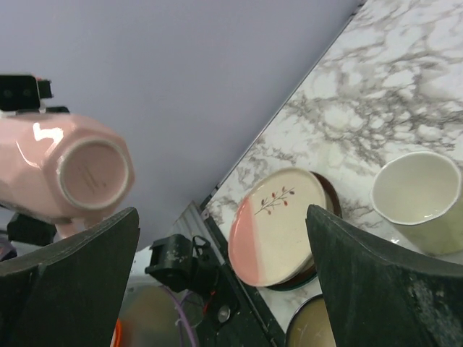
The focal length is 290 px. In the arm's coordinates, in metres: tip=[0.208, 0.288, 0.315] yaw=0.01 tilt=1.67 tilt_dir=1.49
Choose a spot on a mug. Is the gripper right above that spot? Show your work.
Mug: pixel (415, 194)
Spot straight below the gripper: (423, 345)
Error right in the picture ≈ 0.074 m (measured parallel to the ground, though from here the point appears left of the landing spot)
Error up in the picture ≈ 0.117 m
Picture right, in the arm's axes = (cos(yaw), sin(yaw)) = (cos(0.01), sin(0.01)) = (1.000, 0.010)
Picture up, in the arm's axes = (-sin(yaw), cos(yaw)) = (-0.010, 1.000)
Move = error right × picture right + error up × picture up = 0.074 × (1.000, 0.010) + 0.117 × (-0.010, 1.000) = (0.073, 0.118) m
New position = tip + move = (0.208, 0.288) + (0.073, 0.118) = (0.281, 0.406) m
Length of the move = √(0.073² + 0.118²) = 0.139 m
Lined up (within 0.02 m)? 0.139 ≥ 0.02, so no
